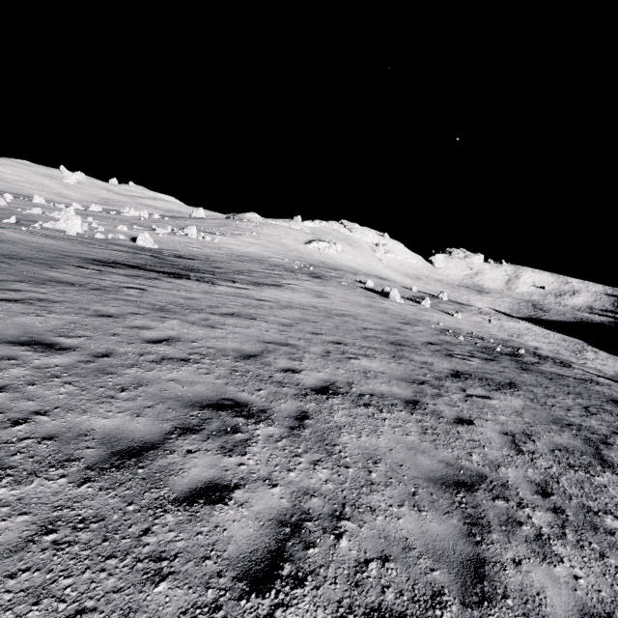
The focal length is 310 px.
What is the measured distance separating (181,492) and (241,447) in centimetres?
108

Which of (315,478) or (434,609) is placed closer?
(434,609)

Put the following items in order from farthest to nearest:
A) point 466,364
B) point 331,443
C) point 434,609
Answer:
point 466,364, point 331,443, point 434,609

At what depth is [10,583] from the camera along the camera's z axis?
7.59 ft

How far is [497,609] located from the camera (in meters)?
2.97

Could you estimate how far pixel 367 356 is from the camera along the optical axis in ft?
33.1

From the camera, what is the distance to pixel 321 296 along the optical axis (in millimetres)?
22250

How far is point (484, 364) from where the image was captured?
13.0 m

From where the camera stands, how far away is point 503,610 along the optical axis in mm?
2971

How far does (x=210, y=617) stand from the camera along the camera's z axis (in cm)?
239

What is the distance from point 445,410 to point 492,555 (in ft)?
12.9

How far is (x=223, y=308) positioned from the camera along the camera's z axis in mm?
12109

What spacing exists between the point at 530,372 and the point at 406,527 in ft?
43.4

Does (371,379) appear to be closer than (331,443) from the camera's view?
No

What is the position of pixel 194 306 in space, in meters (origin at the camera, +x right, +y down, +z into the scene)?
(-4.22, -0.09, 11.39)

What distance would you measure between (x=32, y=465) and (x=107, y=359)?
2.91m

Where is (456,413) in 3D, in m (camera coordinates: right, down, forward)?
(3.48, 2.48, 7.31)

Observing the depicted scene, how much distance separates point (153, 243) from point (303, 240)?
154 ft

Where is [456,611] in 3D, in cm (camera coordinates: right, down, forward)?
(136, 280, 286)

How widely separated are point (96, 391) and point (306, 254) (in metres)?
55.8

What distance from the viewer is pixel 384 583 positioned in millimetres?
2963

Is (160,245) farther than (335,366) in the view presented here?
Yes

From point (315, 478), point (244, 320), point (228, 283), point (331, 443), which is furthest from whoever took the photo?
point (228, 283)
